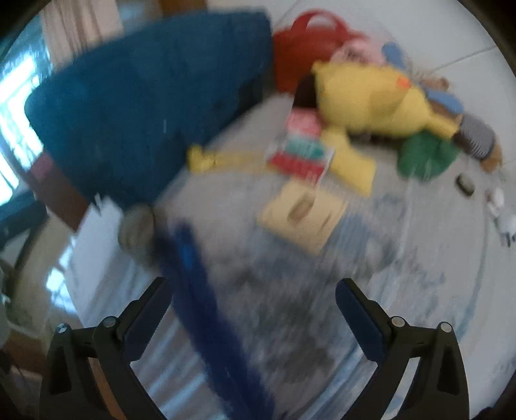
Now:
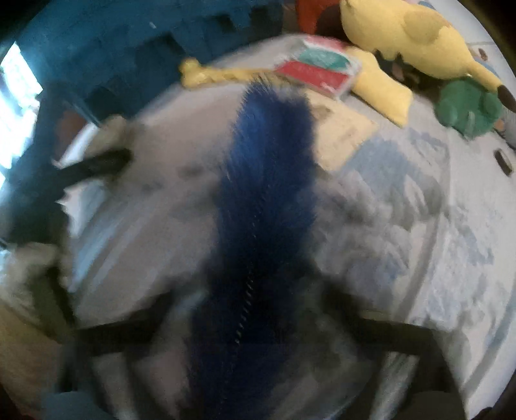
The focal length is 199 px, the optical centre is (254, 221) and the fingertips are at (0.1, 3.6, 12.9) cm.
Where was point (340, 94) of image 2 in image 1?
[319, 181]
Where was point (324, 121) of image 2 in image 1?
[307, 215]
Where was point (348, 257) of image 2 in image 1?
[328, 306]
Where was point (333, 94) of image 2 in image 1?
[314, 182]
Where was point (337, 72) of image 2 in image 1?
[316, 162]
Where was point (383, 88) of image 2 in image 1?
[352, 165]
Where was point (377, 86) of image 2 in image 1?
[347, 165]
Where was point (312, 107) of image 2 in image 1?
[297, 204]
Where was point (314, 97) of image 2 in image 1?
[299, 188]
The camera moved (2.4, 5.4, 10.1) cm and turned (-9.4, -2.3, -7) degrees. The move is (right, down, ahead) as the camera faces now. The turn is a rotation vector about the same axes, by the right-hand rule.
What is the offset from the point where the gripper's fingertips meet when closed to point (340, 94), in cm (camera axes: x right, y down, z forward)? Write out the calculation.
Same point in image 1: (319, 181)
Lens distortion: too large to triangulate
Estimated depth ≈ 19.1 cm
Right of the camera ≈ 10.5 cm
Down from the camera ≈ -15.5 cm
From the fingertips = (right, down, depth) - fingertips = (10.5, -15.5, 19.1) - (0.1, 3.6, 12.9) = (10.4, -19.1, 6.2) cm
If I closed now, would that point be between the fingertips? no
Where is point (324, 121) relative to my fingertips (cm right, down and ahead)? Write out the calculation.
Same point in image 1: (307, 215)
Lens distortion: too large to triangulate
Estimated depth ≈ 18.3 cm
Right of the camera ≈ 7.4 cm
Down from the camera ≈ -10.6 cm
From the fingertips = (right, down, depth) - fingertips = (7.4, -10.6, 18.3) - (0.1, 3.6, 12.9) = (7.3, -14.2, 5.4) cm
If I closed now, would that point be between the fingertips? no
